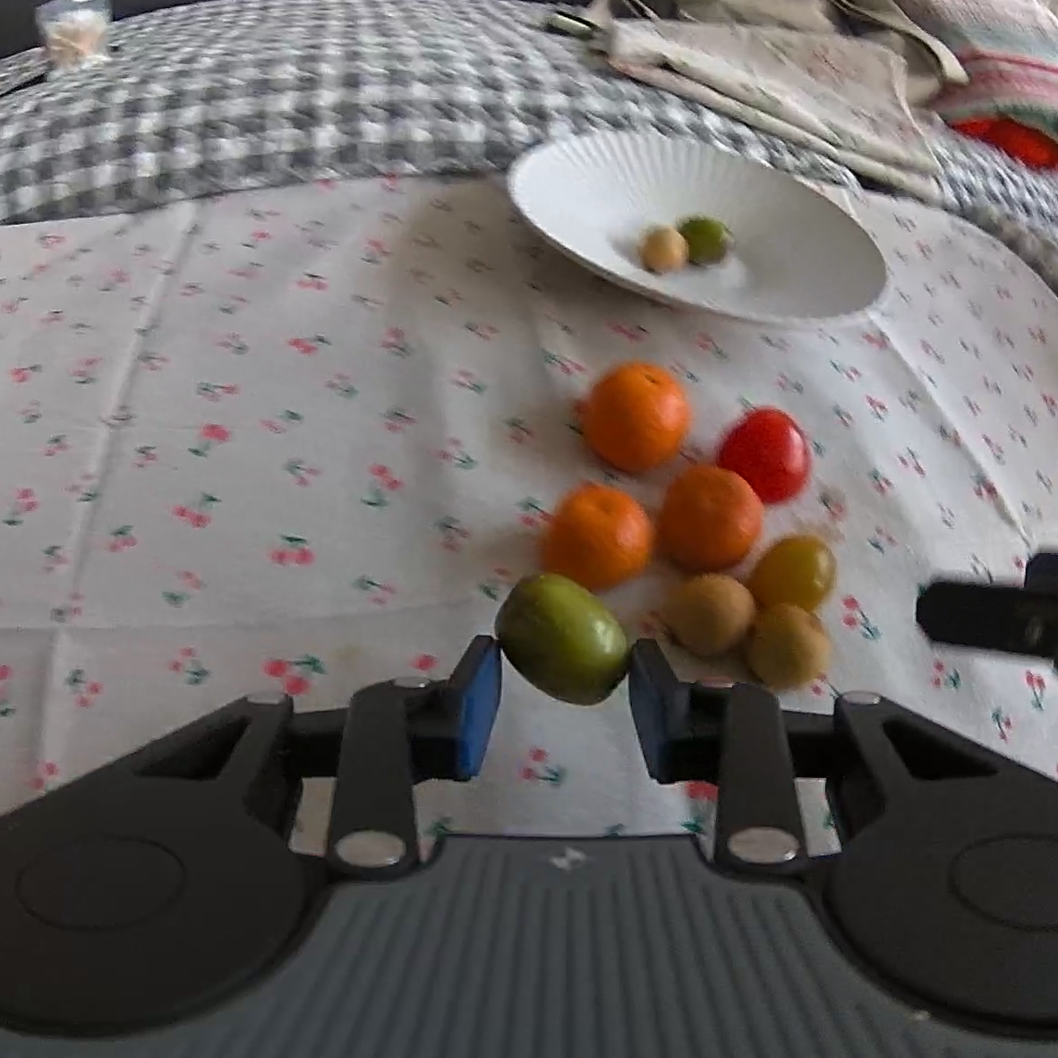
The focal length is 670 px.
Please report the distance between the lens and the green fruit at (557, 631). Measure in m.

0.144 m or so.

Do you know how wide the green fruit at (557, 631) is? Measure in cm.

3.2 cm or so.

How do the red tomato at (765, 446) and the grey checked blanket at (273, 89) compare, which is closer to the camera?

That would be the red tomato.

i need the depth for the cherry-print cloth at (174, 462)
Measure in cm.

The cherry-print cloth at (174, 462) sits about 23.1 cm away.

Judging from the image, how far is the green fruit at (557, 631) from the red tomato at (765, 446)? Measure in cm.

About 13.8 cm apart.

